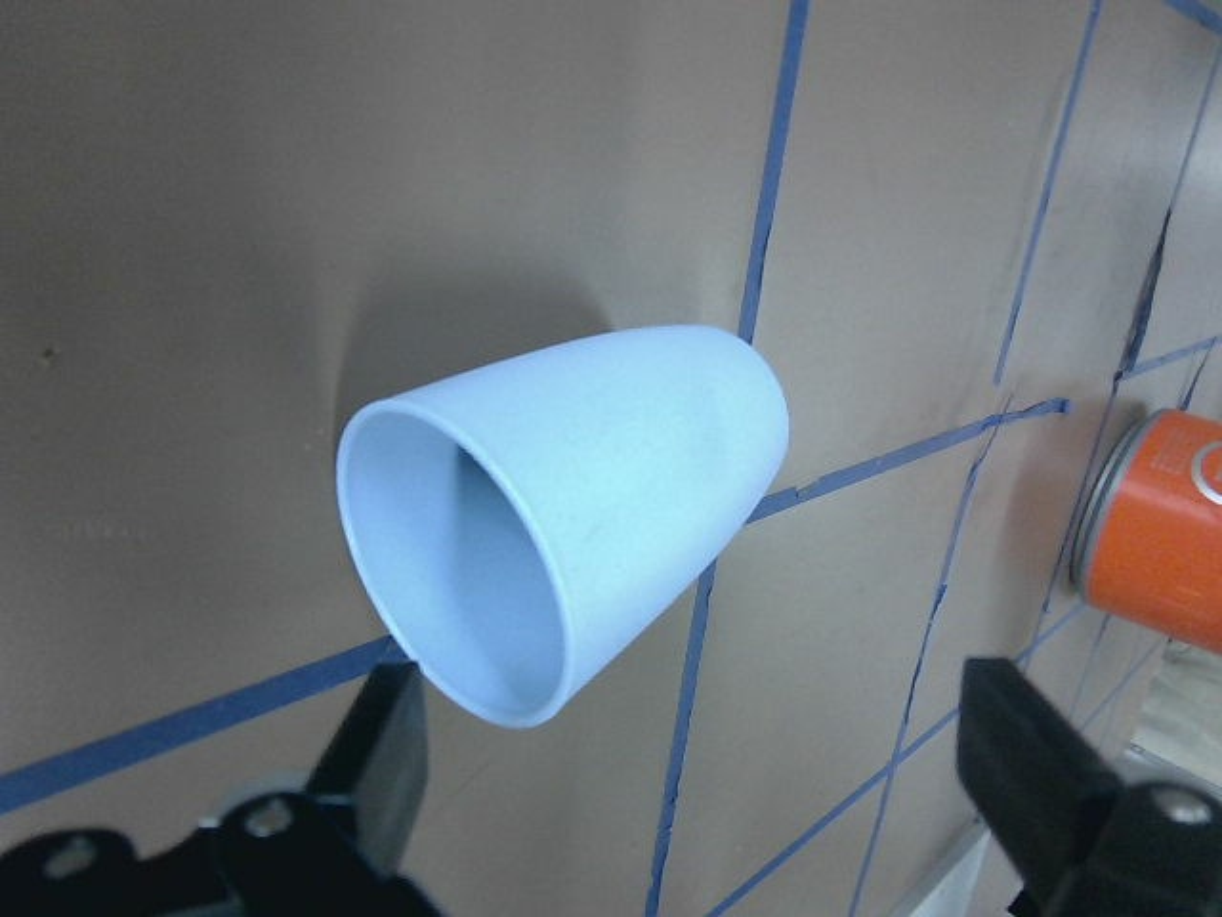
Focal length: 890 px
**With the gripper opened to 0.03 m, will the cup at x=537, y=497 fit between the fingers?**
No

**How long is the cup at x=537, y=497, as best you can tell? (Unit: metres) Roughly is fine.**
~0.11 m

